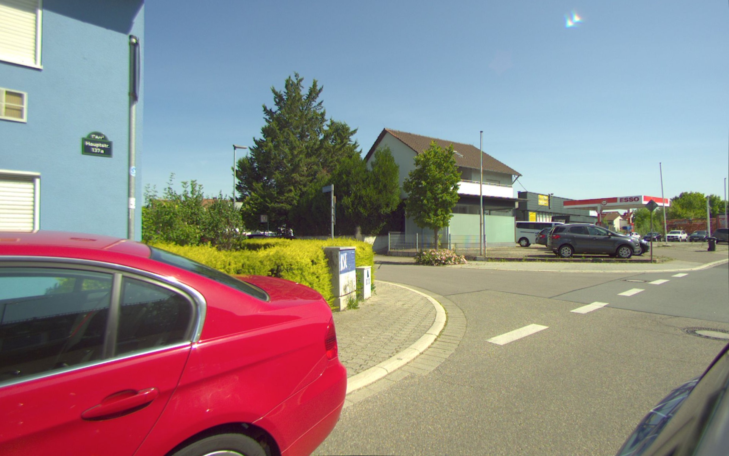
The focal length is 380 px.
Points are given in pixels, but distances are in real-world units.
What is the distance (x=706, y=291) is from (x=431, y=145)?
11.7 meters

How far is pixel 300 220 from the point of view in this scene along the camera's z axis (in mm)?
33211

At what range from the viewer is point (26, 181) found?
5527 mm

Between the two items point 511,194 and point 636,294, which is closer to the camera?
point 636,294

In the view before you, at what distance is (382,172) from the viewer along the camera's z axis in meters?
27.7

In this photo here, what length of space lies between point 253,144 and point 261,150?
4102mm

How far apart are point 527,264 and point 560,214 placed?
132 feet

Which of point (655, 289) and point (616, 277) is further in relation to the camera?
point (616, 277)

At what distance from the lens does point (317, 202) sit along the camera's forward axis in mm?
29624

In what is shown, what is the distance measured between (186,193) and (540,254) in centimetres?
1720

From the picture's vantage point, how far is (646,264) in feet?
52.4

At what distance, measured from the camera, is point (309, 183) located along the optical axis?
112ft

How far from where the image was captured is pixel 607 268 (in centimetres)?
1455

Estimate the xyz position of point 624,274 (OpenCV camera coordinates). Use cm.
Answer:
(906, 166, 1289)

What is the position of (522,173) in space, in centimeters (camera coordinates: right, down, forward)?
(1532, -450, 3540)

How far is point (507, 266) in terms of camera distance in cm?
1582

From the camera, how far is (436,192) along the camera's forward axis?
18531 millimetres

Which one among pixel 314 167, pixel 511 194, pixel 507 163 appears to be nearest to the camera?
pixel 511 194

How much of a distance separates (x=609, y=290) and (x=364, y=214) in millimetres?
18466

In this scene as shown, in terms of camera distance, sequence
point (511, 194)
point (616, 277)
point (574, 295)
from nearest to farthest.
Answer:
point (574, 295)
point (616, 277)
point (511, 194)

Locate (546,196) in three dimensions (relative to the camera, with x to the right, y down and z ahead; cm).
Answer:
(2440, -345, 4934)

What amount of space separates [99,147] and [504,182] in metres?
27.5

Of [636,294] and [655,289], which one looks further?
[655,289]
